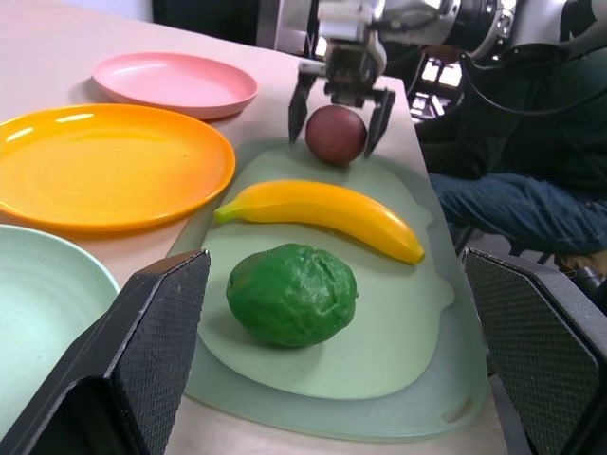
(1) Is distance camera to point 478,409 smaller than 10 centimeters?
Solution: no
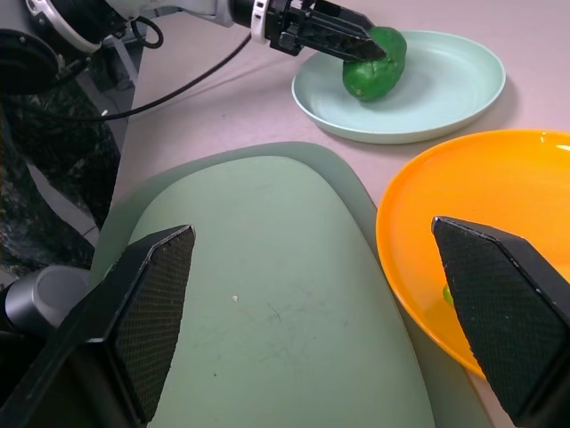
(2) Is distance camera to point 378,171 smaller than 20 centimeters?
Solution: no
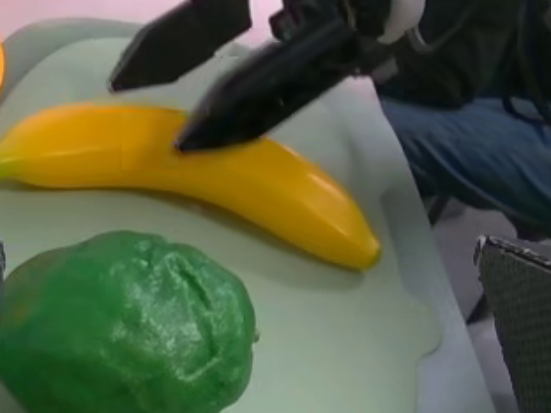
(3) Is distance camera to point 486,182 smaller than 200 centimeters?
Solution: yes
